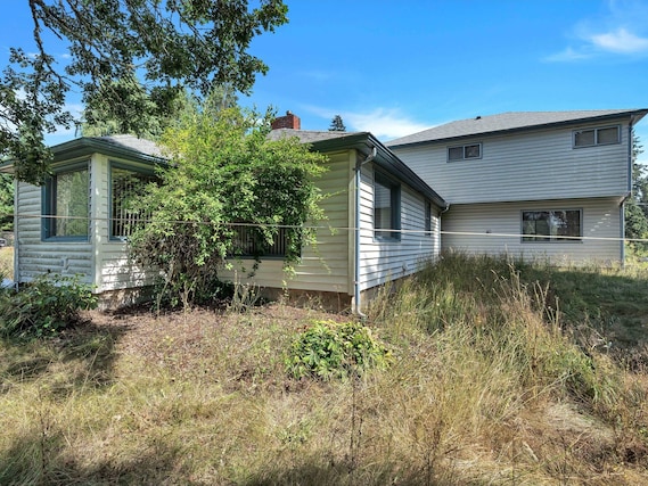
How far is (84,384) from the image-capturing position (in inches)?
111

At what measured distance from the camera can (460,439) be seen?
7.39 ft

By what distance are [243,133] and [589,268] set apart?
12497 millimetres

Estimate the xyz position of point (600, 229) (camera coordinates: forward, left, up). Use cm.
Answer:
(1269, -1051, 52)

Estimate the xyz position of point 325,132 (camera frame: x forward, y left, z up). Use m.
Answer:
(8.15, -0.01, 2.81)

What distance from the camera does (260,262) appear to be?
645 cm

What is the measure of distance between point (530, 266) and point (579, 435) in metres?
9.35

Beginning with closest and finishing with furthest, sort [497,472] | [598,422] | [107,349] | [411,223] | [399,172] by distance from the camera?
[497,472] → [598,422] → [107,349] → [399,172] → [411,223]

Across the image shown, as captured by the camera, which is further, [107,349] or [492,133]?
[492,133]

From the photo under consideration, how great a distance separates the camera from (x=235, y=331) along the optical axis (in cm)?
400

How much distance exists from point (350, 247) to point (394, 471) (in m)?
3.99

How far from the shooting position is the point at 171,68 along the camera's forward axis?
481cm

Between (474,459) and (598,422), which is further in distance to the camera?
(598,422)

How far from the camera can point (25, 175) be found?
4460 mm

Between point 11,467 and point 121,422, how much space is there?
24.2 inches

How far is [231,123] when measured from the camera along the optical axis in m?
6.25

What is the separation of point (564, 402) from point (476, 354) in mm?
741

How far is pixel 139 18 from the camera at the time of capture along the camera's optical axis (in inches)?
193

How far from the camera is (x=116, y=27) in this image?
5.09 m

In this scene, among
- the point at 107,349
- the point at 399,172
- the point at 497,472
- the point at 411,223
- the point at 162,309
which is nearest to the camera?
the point at 497,472

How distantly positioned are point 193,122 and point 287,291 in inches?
145

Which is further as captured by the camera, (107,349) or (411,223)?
(411,223)

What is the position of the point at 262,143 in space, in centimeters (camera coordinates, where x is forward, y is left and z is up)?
(543, 106, 170)
